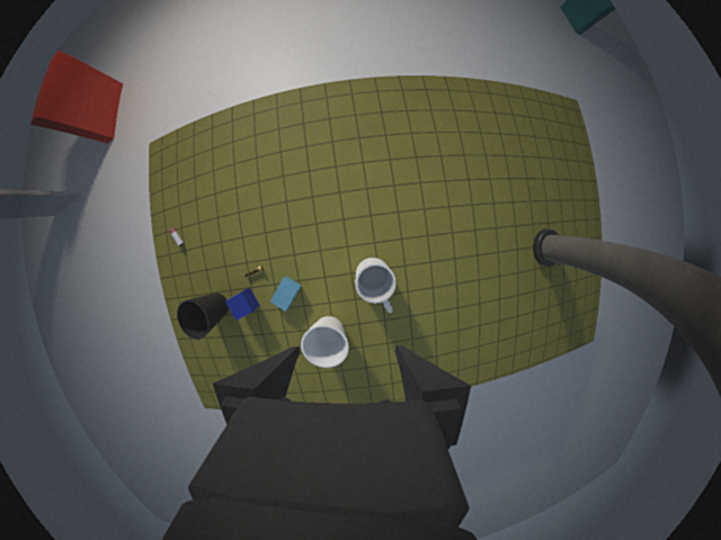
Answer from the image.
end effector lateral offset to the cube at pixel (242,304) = 23 cm to the left.
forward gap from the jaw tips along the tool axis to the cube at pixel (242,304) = 31 cm.
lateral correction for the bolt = Left.
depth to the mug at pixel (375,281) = 51 cm.
